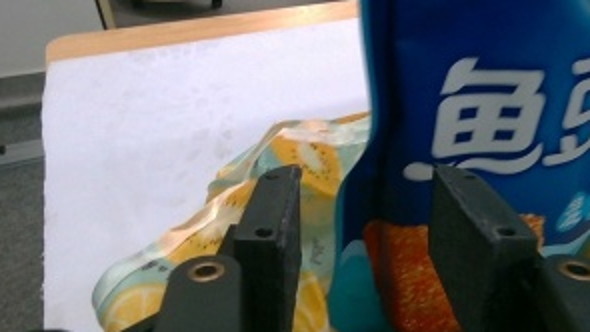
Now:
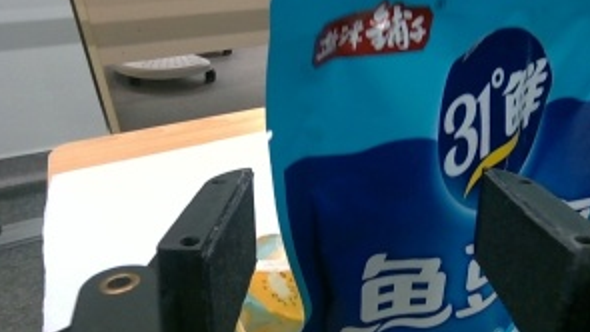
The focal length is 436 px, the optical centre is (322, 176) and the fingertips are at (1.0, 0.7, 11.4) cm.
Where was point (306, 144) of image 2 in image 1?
out of view
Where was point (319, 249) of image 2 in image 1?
[393, 44]
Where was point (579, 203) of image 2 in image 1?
out of view
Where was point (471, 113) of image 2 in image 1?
out of view
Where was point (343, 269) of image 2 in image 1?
[419, 74]
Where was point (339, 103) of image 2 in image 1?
out of view
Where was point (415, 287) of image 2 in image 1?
[503, 113]
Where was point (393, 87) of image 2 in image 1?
out of view
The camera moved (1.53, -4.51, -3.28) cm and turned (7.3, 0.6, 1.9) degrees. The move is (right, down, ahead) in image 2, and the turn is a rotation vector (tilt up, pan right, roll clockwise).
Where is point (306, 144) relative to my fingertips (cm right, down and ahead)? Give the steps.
Match in image 1: out of view, so can't triangulate
Depth: about 12.3 cm
Right of the camera = (x - centre x) * depth / focal length = (306 - 322) * 12.3 / 436 = -0.5 cm
Down from the camera = (y - centre y) * depth / focal length = (144 - 176) * 12.3 / 436 = -0.9 cm
From the fingertips = (right, down, depth) - fingertips = (-0.5, -0.9, 12.3) - (1.0, 0.7, 11.4) = (-1.5, -1.6, 0.9) cm
Between the fingers? maybe
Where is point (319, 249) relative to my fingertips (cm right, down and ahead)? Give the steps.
Match in image 1: (393, 44)
Lens distortion: small
Without the rotation = (393, 44) rotated by (-7.3, -0.6, -1.9) degrees = (383, 101)
Disparity in y = 101 - 249 = -148 px
Pixels from centre = 101 - 176 = -75 px
Depth = (focal length * move down - pixels from centre * move ahead) / disparity = (436 * (-4.51) - (-75) * (-3.28)) / (-148) = (-1966.36 - 246) / (-148) = -2212.36 / (-148) = 14.9 cm
Right of the camera = (x - centre x) * depth / focal length = (319 - 322) * 14.9 / 436 = -0.1 cm
Down from the camera = (y - centre y) * depth / focal length = (249 - 176) * 14.9 / 436 = 2.5 cm
From the fingertips = (right, down, depth) - fingertips = (-0.1, 2.5, 14.9) - (1.0, 0.7, 11.4) = (-1.1, 1.8, 3.5) cm
Between the fingers? no
